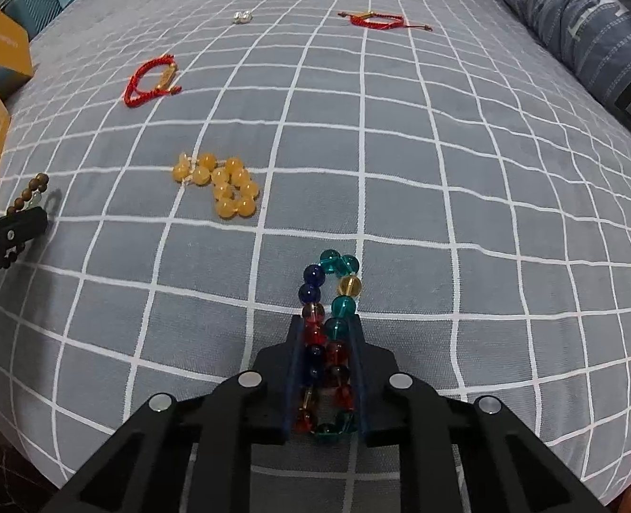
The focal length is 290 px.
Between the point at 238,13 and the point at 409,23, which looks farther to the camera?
the point at 409,23

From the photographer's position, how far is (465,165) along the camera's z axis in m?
0.159

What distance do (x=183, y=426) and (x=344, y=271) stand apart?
3.60 inches

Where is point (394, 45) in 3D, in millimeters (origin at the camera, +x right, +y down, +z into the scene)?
(74, -205, 222)

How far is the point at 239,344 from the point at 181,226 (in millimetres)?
67

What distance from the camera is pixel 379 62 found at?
20.4 centimetres

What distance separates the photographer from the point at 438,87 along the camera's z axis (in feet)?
0.632

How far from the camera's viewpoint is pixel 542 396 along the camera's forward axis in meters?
0.104

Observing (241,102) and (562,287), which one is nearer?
(562,287)

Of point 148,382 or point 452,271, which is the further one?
point 452,271

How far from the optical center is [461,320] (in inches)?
4.80

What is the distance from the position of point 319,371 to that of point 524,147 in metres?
0.214

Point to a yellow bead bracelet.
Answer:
(221,184)

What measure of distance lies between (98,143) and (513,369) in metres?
0.296

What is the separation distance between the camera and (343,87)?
18.3cm

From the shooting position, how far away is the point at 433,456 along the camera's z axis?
0.151 feet

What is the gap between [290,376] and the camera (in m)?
0.076

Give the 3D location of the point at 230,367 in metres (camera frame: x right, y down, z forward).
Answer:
(-0.035, 0.046, 0.111)
